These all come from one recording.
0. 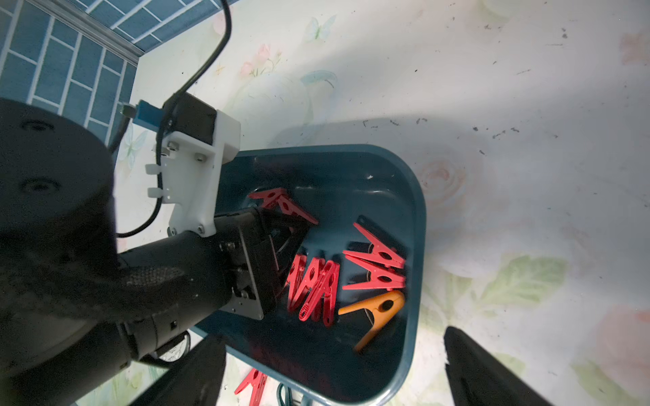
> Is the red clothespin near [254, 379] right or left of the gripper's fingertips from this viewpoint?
left
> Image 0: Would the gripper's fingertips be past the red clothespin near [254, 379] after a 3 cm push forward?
no
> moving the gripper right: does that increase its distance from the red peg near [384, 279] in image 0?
no
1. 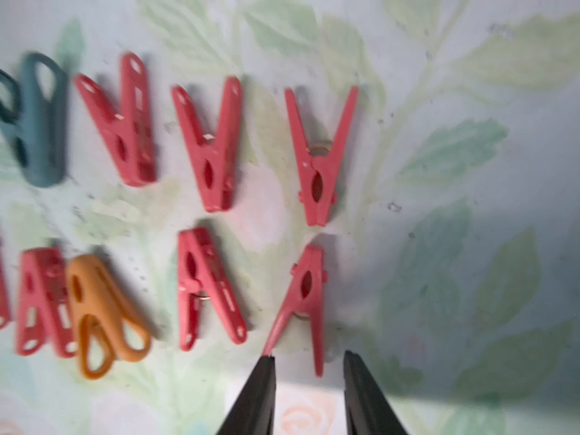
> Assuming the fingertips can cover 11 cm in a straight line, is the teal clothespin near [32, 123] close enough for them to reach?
no
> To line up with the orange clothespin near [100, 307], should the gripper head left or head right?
left
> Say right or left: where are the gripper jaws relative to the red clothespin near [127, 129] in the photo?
right
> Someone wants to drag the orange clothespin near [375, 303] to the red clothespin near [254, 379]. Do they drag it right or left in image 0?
left
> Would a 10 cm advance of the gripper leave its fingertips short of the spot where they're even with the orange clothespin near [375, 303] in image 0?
no
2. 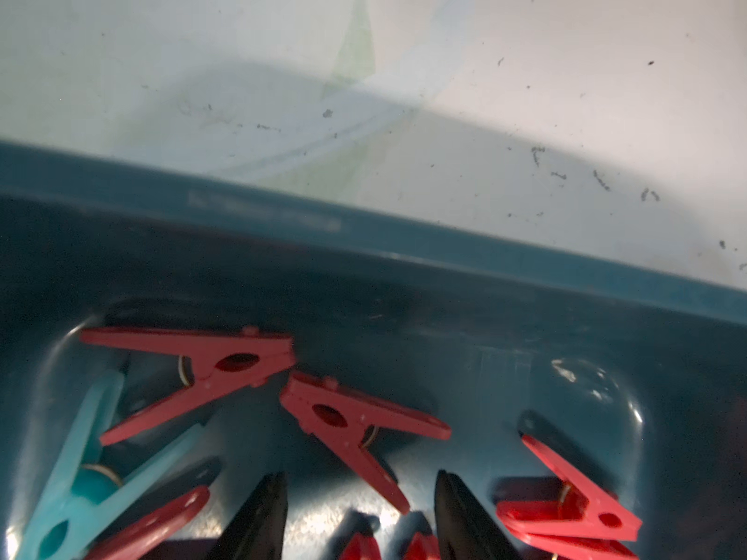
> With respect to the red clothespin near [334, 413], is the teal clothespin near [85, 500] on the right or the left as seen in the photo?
left
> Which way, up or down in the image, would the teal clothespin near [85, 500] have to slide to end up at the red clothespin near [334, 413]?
up
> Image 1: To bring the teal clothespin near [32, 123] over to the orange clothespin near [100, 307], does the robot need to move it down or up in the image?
down
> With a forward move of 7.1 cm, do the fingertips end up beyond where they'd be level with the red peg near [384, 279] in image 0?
no
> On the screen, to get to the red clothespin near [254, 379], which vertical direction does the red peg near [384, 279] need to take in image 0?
down
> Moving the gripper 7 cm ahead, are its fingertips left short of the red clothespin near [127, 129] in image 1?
no
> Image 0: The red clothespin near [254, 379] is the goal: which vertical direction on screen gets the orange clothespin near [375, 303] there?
down
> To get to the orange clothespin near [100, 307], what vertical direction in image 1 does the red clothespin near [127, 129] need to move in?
down
